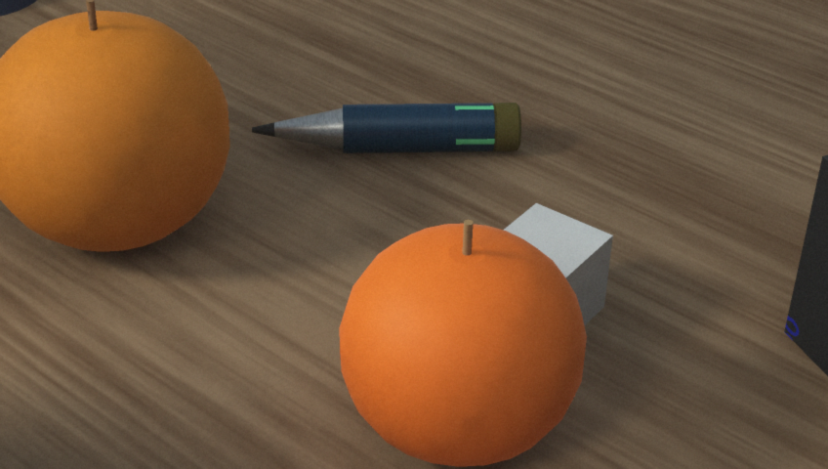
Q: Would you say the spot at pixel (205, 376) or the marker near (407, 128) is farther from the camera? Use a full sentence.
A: Of the spot at pixel (205, 376) and the marker near (407, 128), the more remote from the camera is the marker near (407, 128).
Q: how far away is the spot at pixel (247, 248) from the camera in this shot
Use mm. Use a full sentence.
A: The spot at pixel (247, 248) lies at roughly 502 mm from the camera.
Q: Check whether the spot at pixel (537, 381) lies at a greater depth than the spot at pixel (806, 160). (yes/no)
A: no
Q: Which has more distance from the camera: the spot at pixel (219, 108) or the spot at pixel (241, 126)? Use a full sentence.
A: In terms of distance to the camera, between the spot at pixel (241, 126) and the spot at pixel (219, 108) the larger belongs to the spot at pixel (241, 126).
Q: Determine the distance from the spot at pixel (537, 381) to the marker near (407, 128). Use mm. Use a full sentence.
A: The real-world distance between the spot at pixel (537, 381) and the marker near (407, 128) is approximately 178 mm.
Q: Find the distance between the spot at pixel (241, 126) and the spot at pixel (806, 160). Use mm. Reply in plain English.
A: Straight-line distance, the spot at pixel (241, 126) to the spot at pixel (806, 160): 217 mm.
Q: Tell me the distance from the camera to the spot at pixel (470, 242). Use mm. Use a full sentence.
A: Along the camera's viewing axis, the spot at pixel (470, 242) is 391 mm out.
